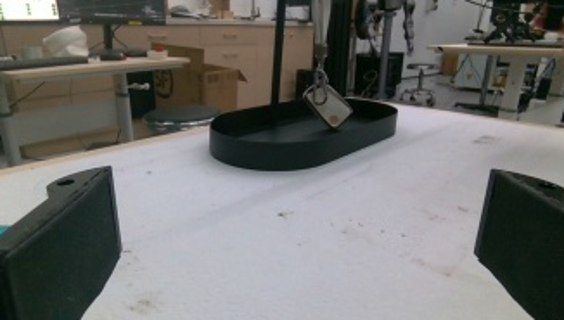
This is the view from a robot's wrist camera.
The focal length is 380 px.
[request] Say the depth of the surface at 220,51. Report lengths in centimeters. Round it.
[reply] Approximately 282cm.
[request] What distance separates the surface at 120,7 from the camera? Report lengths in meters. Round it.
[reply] 1.77m.
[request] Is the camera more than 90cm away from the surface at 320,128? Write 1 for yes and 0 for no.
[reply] 0
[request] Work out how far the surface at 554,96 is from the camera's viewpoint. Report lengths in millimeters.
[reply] It's roughly 2473mm from the lens.
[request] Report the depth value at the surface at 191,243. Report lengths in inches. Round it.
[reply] Estimated at 10in.
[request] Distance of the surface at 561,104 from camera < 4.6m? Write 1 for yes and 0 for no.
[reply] 1
